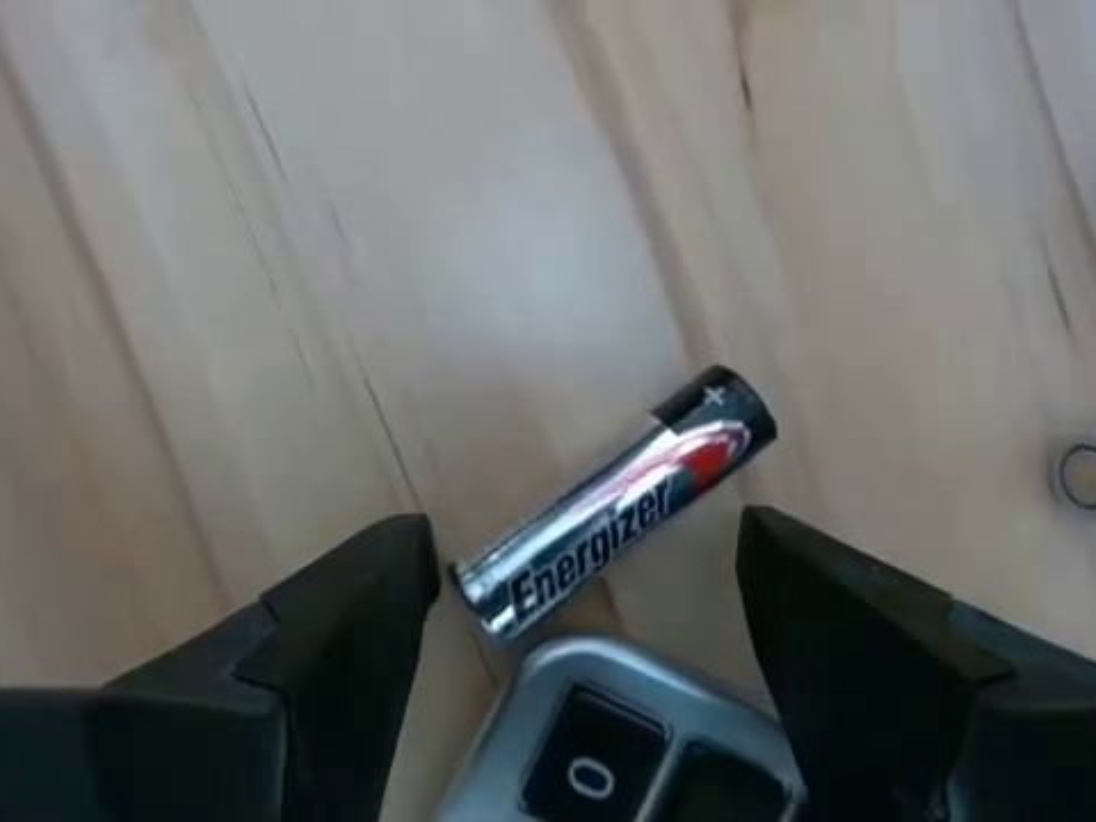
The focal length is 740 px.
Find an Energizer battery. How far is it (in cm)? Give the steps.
Pixel: (619, 524)
Endpoints: (473, 609), (756, 393)
Apparent span = sqrt((756 - 473)^2 + (609 - 393)^2) = 356 px
True span: about 5.0 cm
Distance from the camera = focal length * true span / apparent span = 740 * 5.0 / 356 = 10.4 cm
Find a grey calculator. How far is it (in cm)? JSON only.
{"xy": [603, 743], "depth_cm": 9.7}
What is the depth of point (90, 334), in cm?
10.4
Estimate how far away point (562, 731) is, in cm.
9.7
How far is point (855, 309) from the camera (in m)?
0.114
